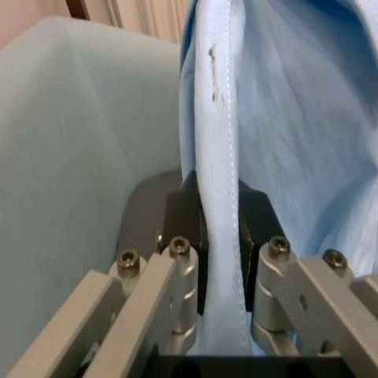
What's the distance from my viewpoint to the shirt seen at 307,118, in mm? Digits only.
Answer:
157
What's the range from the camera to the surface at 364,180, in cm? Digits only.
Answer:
15.8
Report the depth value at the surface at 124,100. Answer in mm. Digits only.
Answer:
590
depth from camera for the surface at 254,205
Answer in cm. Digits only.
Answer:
11.0
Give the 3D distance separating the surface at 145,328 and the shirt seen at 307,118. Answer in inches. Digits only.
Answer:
5.5
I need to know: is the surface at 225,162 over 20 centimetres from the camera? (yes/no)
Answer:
No
